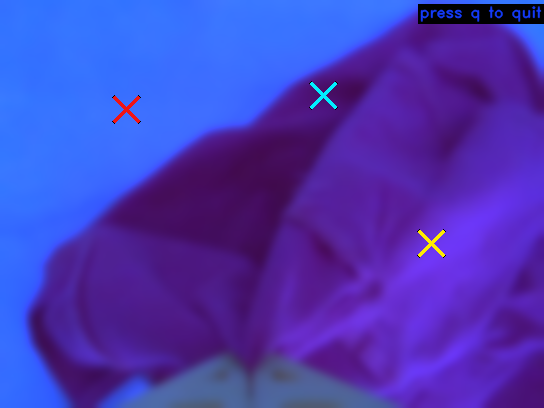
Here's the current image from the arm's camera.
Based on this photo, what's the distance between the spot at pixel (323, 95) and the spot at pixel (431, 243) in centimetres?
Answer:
About 11.4 cm, straight-line.
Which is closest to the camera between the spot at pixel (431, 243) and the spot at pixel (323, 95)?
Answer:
The spot at pixel (431, 243), by the look of it.
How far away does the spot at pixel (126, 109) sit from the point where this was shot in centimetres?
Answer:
Its depth is about 23.2 cm.
